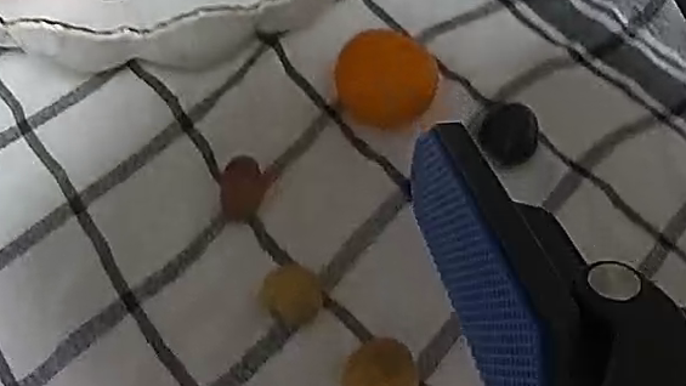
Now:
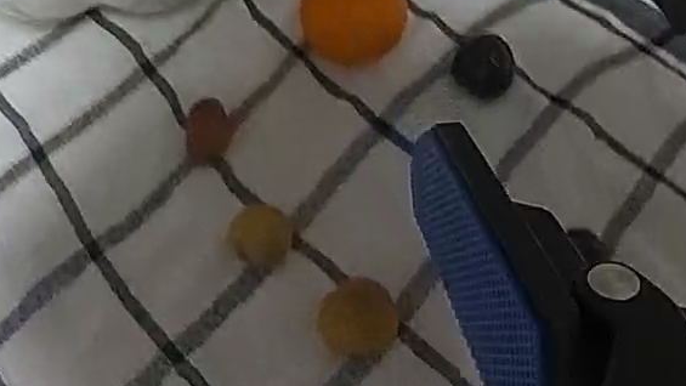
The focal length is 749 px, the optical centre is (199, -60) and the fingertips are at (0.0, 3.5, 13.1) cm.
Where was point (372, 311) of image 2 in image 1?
[395, 370]
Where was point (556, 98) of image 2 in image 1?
[577, 166]
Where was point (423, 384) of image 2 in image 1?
out of view
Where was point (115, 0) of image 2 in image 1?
[156, 56]
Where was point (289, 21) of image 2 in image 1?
[324, 81]
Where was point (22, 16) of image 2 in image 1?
[62, 66]
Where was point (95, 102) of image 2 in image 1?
[132, 154]
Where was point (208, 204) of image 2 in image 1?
[241, 261]
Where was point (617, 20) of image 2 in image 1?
[638, 87]
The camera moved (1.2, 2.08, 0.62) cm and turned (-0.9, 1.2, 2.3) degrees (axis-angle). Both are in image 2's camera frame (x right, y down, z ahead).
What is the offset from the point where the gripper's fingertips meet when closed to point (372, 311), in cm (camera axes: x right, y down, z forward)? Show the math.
Match in image 1: (395, 370)
Lens distortion: too large to triangulate
Depth by eye ≈ 20.9 cm
Right of the camera ≈ 5.4 cm
Down from the camera ≈ 11.6 cm
From the fingertips = (right, down, depth) - fingertips = (5.4, 11.6, 20.9) - (0.0, 3.5, 13.1) = (5.4, 8.1, 7.8) cm
Is that point where the fingertips would close? no
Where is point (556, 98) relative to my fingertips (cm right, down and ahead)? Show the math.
Match in image 1: (577, 166)
Lens distortion: too large to triangulate
Depth by eye ≈ 28.4 cm
Right of the camera ≈ 15.0 cm
Down from the camera ≈ 6.7 cm
From the fingertips = (right, down, depth) - fingertips = (15.0, 6.7, 28.4) - (0.0, 3.5, 13.1) = (15.0, 3.2, 15.3) cm
Is that point where the fingertips would close? no
